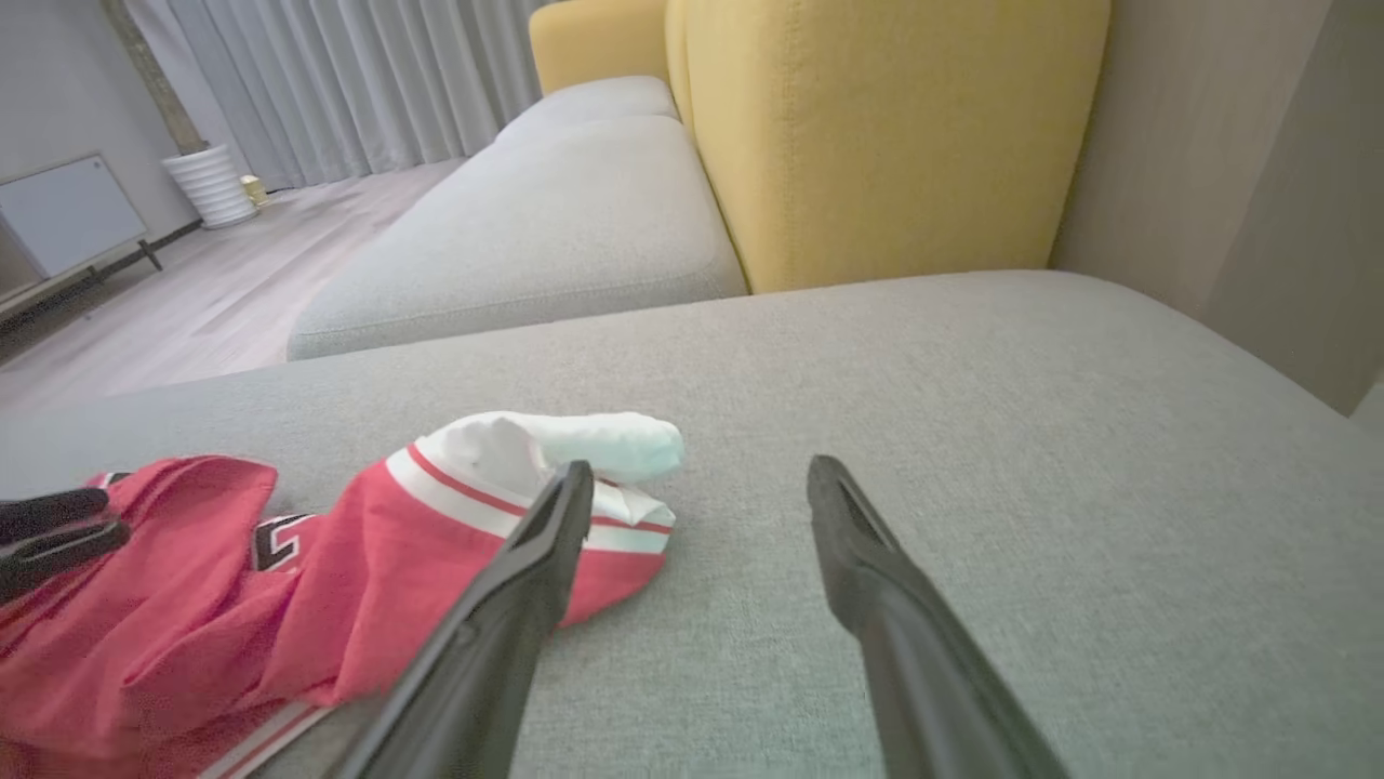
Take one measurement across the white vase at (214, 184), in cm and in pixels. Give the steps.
Physical span: about 26.8 cm
Edges: (189, 197), (237, 174)
Span in the image = sqrt((237 - 189)^2 + (197 - 174)^2) = 53 px
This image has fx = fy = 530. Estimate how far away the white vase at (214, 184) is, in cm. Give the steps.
Depth = focal length * physical span / span in the image = 530 * 26.8 / 53 = 268.0 cm
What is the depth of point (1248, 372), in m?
0.302
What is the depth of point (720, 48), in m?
0.691
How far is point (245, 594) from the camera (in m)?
0.202
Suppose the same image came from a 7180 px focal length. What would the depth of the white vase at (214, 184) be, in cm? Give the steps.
Depth = focal length * physical span / span in the image = 7180 * 26.8 / 53 = 3630.6 cm
